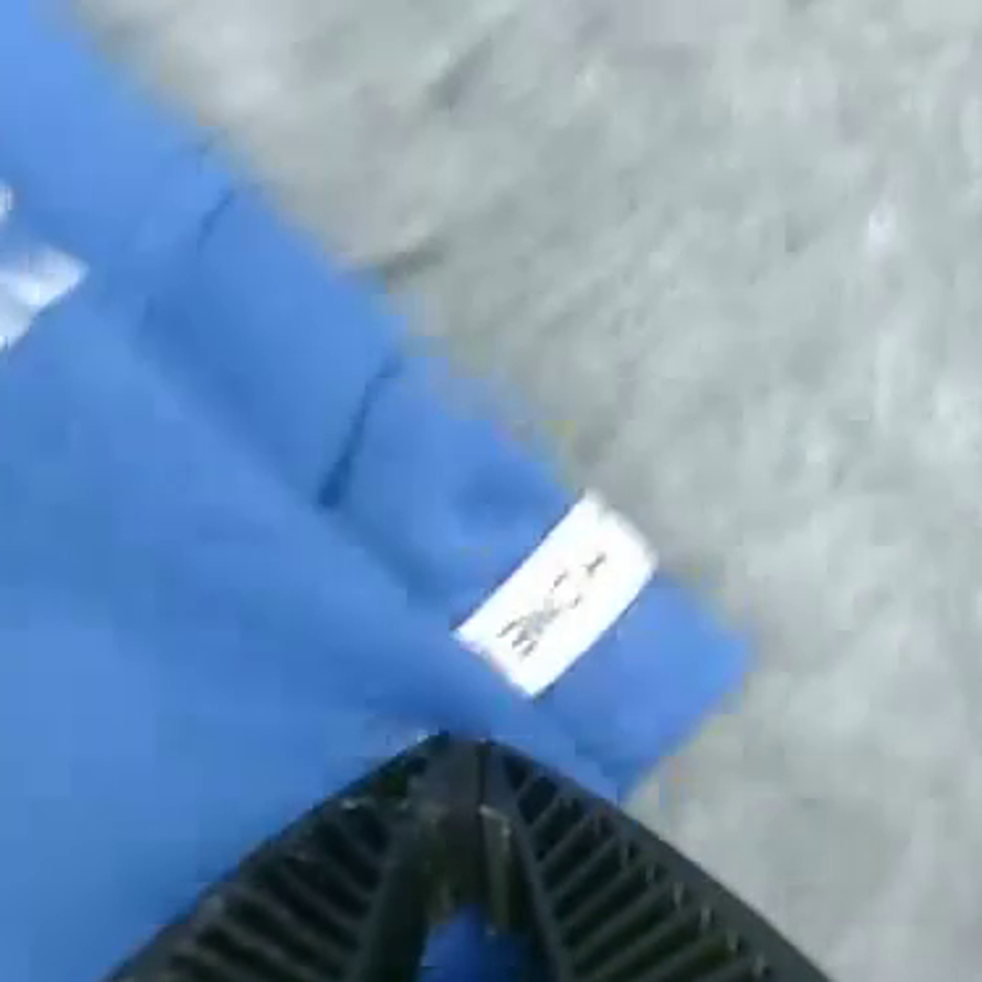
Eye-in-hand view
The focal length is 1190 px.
What length does the white label have?
Options: 3.8 cm | 2.1 cm
2.1 cm
Say the depth of the blue shirt.
Options: 5.8 cm | 12.0 cm
12.0 cm
the white label broader than 3 cm
Options: No | Yes
No
What's the camera depth reading for the white label?
Options: 5.8 cm | 1.3 cm | 2.7 cm | 12.3 cm
12.3 cm
